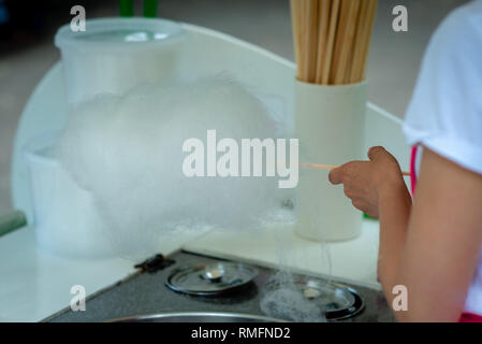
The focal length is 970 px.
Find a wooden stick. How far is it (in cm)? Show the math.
Pixel: (330, 167)
Edge pixels: (300, 165), (409, 173)
Span in the image = √((409 - 300)² + (173 - 165)²) = 109 px
Real span ≈ 14.6 cm
Depth = focal length · real span / span in the image = 970 · 14.6 / 109 = 129.9 cm
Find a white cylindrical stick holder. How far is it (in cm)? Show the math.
Pixel: (329, 147)
Edge pixels: (324, 240), (331, 86)
Span in the image = √((331 - 324)² + (240 - 86)²) = 154 px
Real span ≈ 23.7 cm
Depth = focal length · real span / span in the image = 970 · 23.7 / 154 = 149.3 cm
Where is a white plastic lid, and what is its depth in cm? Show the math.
Pixel: (119, 33)
Edge pixels: (55, 38), (183, 30)
Span in the image = √((183 - 55)² + (38 - 30)²) = 128 px
Real span ≈ 20.5 cm
Depth = focal length · real span / span in the image = 970 · 20.5 / 128 = 155.4 cm
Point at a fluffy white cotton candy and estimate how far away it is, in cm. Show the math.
Pixel: (156, 158)
Edge pixels: (61, 162), (276, 177)
Span in the image = √((276 - 61)² + (177 - 162)²) = 216 px
Real span ≈ 27.5 cm
Depth = focal length · real span / span in the image = 970 · 27.5 / 216 = 123.5 cm
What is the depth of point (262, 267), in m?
1.495
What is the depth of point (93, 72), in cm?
148.4
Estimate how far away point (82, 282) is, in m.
1.458
